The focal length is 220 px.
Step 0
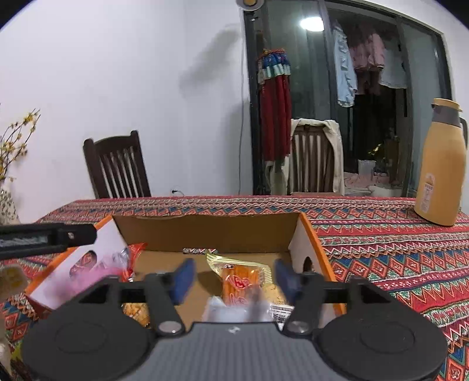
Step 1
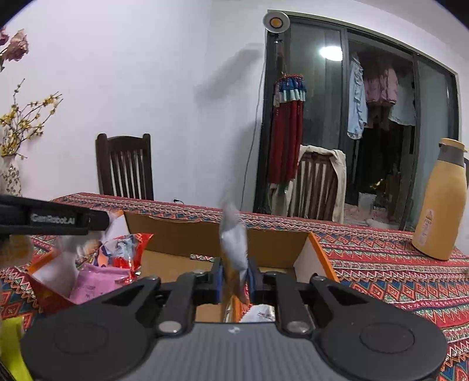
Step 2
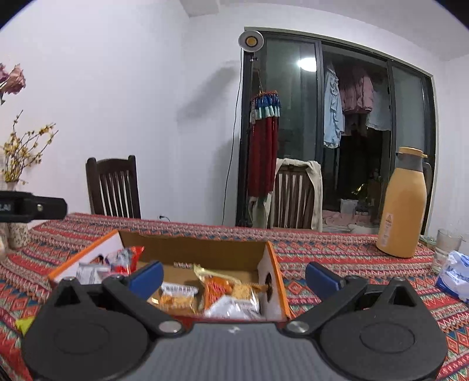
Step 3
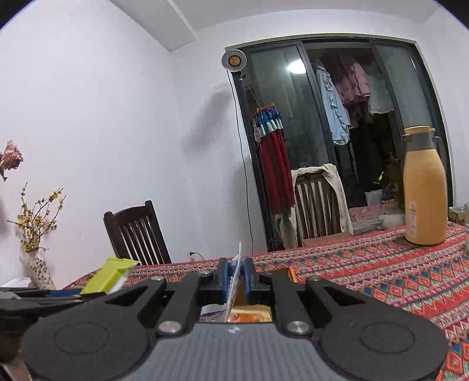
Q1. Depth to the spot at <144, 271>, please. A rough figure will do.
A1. roughly 694 millimeters

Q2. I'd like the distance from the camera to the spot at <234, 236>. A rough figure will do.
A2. roughly 2016 millimeters

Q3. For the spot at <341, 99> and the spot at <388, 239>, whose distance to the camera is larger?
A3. the spot at <341, 99>

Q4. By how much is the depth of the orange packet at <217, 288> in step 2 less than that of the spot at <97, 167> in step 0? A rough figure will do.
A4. 461 millimeters

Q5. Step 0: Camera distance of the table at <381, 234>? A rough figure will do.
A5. roughly 359 millimeters

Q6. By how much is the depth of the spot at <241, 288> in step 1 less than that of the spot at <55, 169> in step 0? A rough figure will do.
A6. 473 millimeters

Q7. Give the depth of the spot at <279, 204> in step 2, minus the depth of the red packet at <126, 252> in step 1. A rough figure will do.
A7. 1376 millimeters

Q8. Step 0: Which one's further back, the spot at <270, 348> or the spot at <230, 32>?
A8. the spot at <230, 32>

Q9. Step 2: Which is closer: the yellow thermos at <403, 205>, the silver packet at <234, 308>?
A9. the silver packet

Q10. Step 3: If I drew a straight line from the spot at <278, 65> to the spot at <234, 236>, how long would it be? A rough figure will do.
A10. roughly 1772 millimeters

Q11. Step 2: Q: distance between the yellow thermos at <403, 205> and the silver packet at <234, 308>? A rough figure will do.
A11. roughly 515 millimeters

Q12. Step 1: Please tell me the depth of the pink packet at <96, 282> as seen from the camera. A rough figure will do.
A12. roughly 191 millimeters

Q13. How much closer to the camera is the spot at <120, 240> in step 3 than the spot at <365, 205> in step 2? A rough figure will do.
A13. 2418 millimeters

